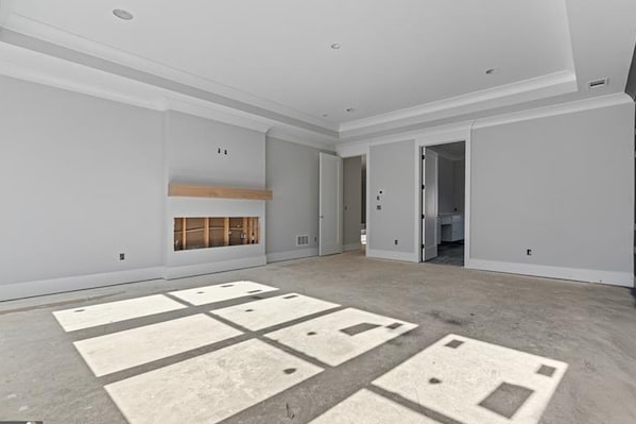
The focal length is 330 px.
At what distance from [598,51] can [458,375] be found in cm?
376

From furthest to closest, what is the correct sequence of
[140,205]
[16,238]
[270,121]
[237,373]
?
[270,121] → [140,205] → [16,238] → [237,373]

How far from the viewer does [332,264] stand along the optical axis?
6784 millimetres

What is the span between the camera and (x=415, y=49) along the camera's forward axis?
13.1 feet

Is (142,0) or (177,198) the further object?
(177,198)

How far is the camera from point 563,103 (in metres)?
5.24

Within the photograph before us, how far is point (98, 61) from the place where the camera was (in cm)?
402

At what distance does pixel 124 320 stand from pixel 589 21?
5.14 m

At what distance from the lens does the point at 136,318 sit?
3.29m

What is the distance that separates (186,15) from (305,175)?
15.3ft

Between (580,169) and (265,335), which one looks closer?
(265,335)

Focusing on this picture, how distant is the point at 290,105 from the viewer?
611 centimetres

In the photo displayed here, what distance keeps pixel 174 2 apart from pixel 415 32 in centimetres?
244

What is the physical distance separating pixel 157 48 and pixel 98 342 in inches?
128

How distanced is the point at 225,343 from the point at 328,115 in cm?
515

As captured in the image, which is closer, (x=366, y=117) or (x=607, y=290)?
(x=607, y=290)

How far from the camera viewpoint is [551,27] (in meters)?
3.46

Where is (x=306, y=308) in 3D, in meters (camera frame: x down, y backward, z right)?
(1.06, -3.62, -0.13)

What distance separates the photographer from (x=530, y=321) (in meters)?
3.22

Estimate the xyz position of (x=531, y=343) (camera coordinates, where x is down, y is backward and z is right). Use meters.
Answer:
(1.06, -2.67, 1.72)

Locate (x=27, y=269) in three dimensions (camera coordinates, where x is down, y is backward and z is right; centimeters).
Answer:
(71, -408, -361)

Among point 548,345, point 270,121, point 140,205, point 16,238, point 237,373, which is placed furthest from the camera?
point 270,121

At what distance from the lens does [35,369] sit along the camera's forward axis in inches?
87.1
